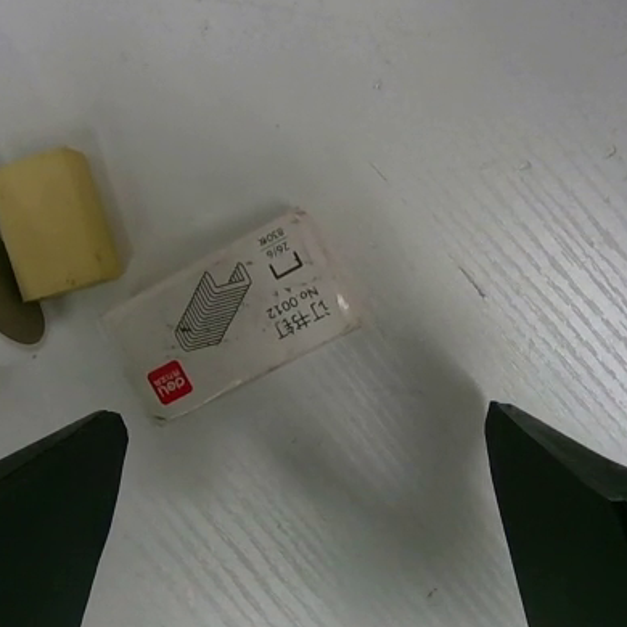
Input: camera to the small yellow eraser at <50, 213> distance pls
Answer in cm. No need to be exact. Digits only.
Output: 15
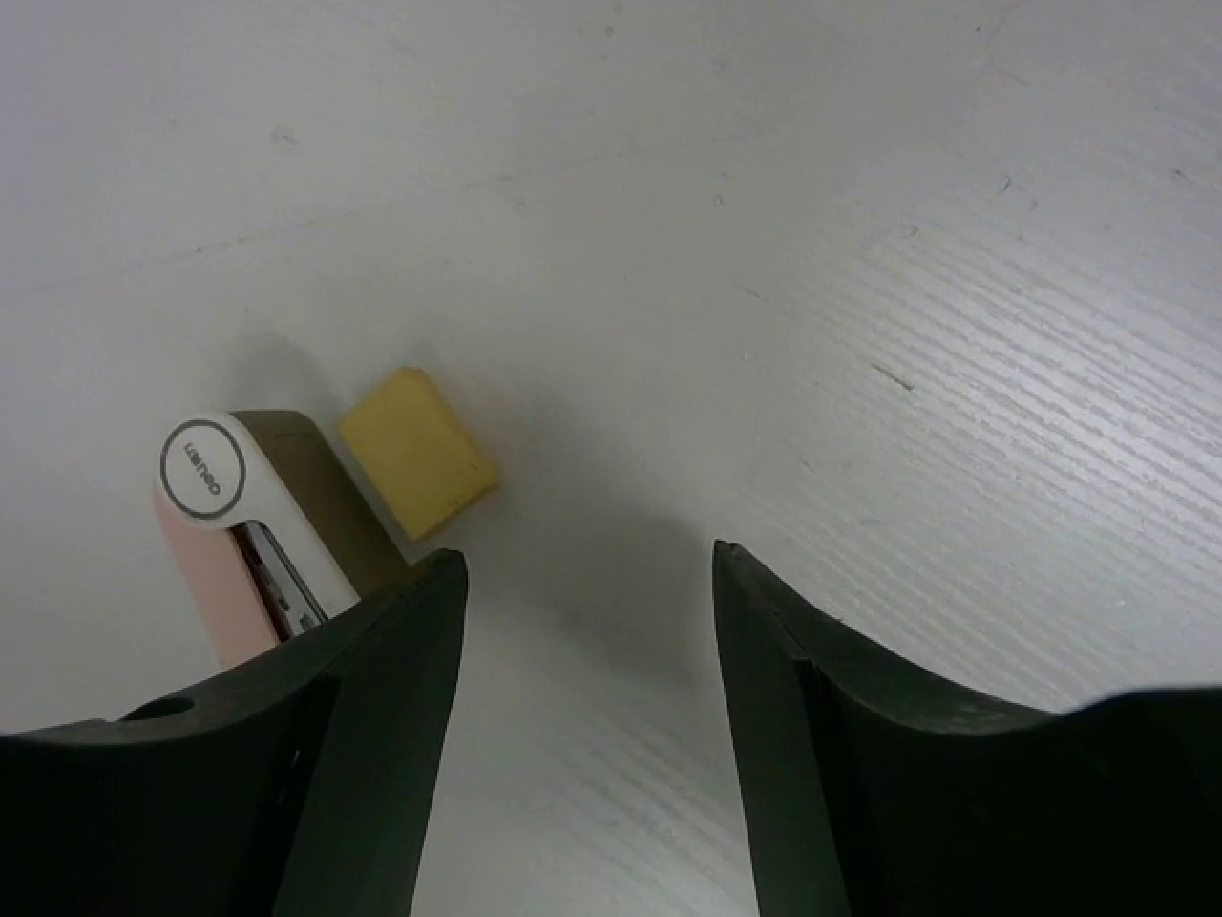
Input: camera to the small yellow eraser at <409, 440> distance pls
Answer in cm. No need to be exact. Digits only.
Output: 16
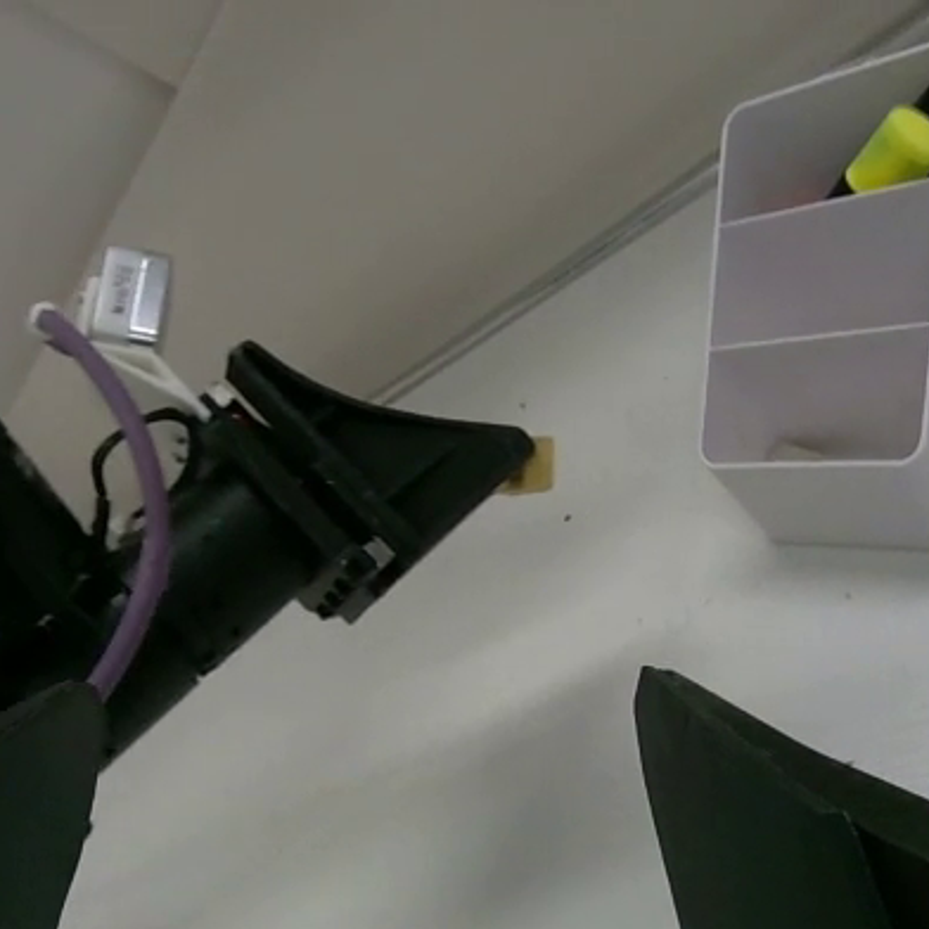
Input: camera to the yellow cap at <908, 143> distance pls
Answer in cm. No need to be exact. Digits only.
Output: 34
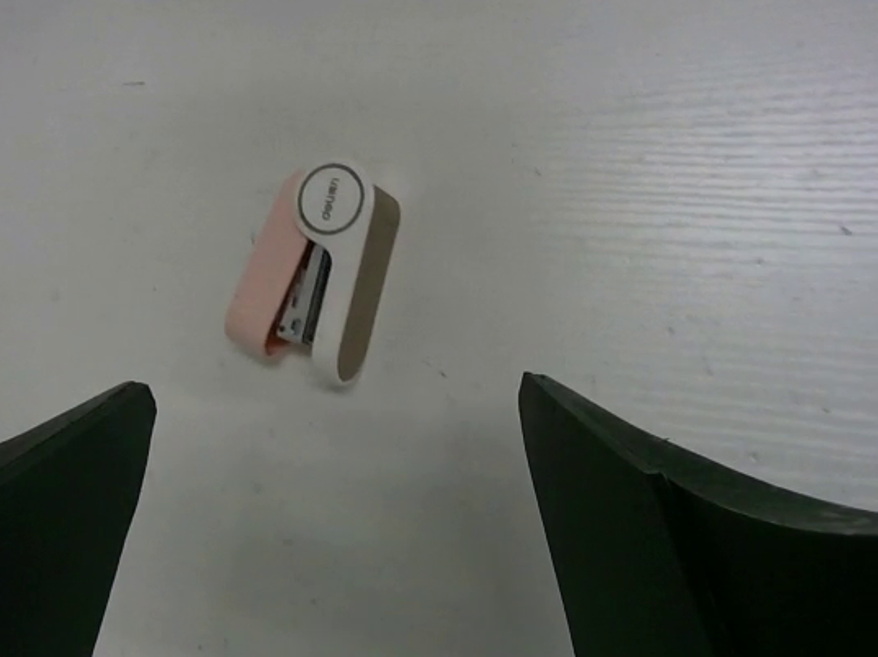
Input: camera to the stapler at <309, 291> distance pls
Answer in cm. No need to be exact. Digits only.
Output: 20
